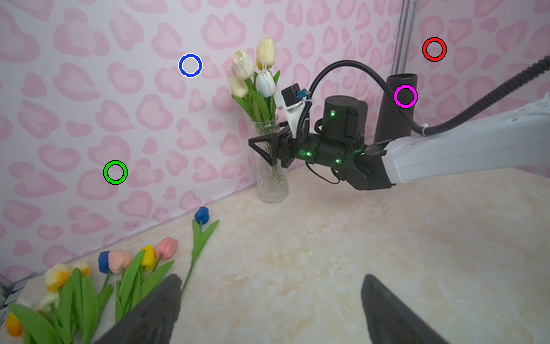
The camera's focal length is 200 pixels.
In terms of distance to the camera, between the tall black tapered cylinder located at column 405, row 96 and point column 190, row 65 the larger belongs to the tall black tapered cylinder located at column 405, row 96.
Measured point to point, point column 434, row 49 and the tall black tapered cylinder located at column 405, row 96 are 9.4in apart.
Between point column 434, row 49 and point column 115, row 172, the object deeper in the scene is point column 434, row 49.
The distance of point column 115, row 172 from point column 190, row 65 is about 11.0in.
